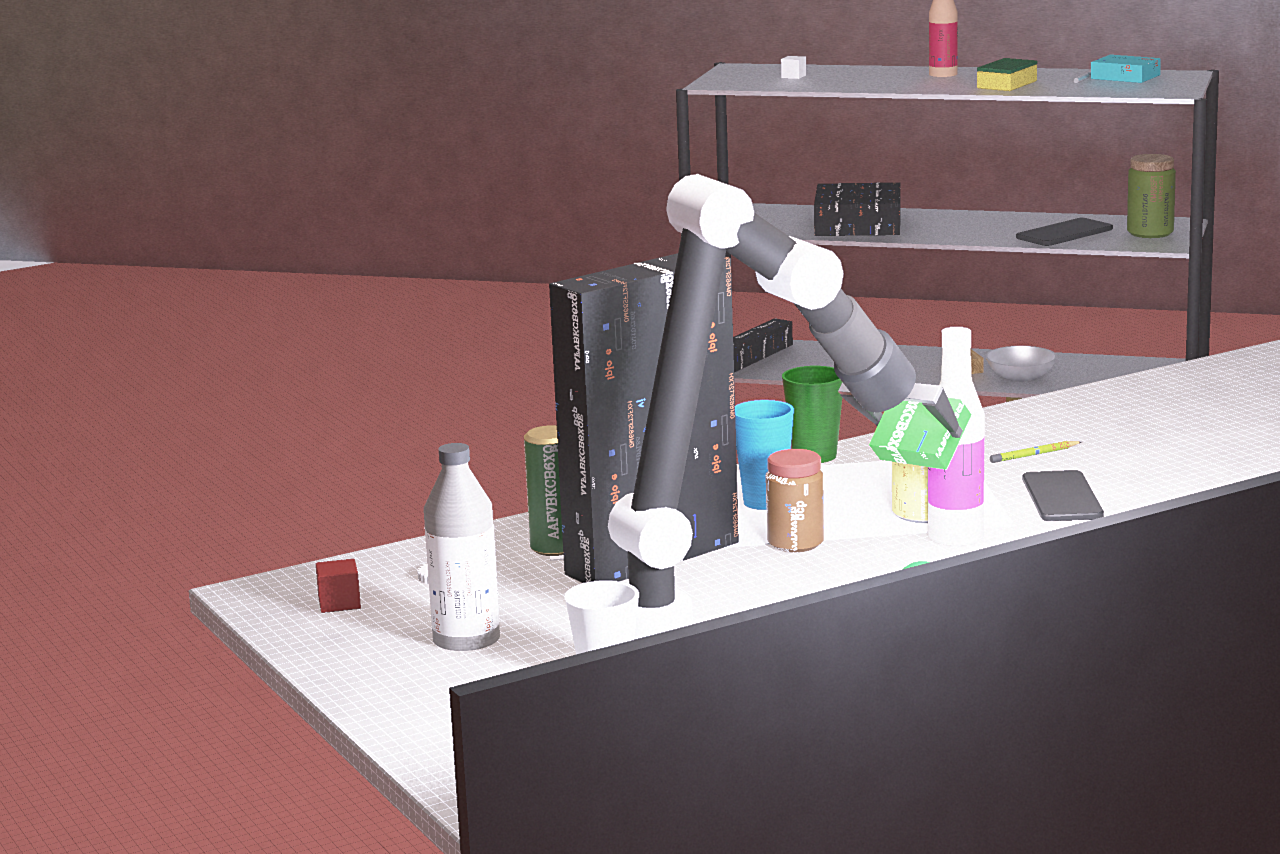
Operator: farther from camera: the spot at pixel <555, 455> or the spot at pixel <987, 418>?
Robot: the spot at pixel <987, 418>
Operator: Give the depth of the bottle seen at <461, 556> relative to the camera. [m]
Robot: about 2.42 m
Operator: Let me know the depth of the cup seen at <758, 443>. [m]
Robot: about 2.75 m
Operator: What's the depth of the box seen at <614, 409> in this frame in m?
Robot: about 2.54 m
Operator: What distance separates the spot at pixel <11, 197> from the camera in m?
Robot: about 6.94 m
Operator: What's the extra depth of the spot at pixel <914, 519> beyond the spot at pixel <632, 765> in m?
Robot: about 0.64 m
